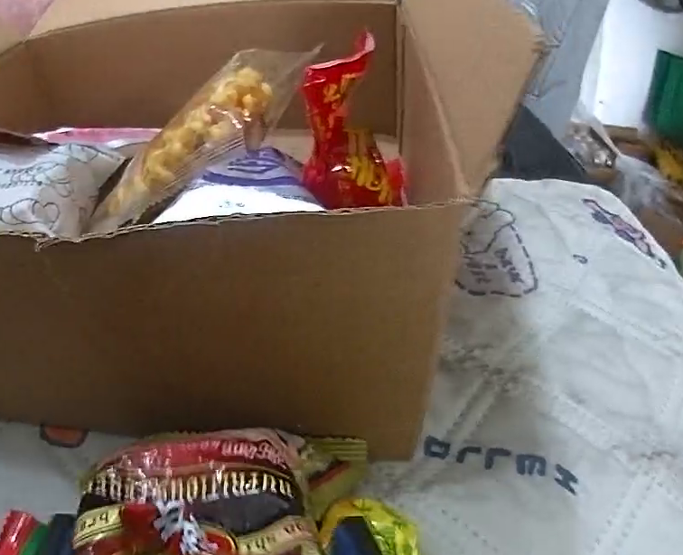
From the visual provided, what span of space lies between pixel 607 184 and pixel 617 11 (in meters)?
0.67

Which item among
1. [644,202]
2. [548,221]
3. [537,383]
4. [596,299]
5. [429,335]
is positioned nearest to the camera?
[429,335]

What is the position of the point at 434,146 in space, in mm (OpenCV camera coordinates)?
(28, -39, 162)

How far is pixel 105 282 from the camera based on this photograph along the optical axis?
0.12 metres

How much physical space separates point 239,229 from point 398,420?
0.07 metres

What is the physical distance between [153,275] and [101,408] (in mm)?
66

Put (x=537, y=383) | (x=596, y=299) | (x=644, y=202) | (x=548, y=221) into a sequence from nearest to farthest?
1. (x=537, y=383)
2. (x=596, y=299)
3. (x=548, y=221)
4. (x=644, y=202)

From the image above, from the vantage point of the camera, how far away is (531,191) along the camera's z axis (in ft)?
0.94

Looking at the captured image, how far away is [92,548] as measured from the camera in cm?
8.5

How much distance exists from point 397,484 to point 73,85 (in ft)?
1.02

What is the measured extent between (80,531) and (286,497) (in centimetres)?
4.2

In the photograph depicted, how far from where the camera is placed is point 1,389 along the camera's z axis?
15.3cm

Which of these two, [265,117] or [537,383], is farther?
[265,117]

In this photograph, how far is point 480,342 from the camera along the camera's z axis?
0.665 ft

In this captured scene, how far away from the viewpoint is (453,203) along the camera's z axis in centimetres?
11.0

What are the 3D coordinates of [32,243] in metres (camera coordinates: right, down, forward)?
(-0.065, -0.009, 0.107)

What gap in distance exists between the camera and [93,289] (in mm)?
117

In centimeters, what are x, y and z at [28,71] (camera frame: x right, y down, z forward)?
(-19.0, -14.3, 30.3)

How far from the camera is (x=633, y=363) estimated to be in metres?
0.19

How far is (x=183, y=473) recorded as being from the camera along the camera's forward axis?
0.343ft

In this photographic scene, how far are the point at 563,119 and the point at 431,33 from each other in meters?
0.38

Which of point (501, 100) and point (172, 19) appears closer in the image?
point (501, 100)

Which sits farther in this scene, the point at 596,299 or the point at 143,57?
the point at 143,57
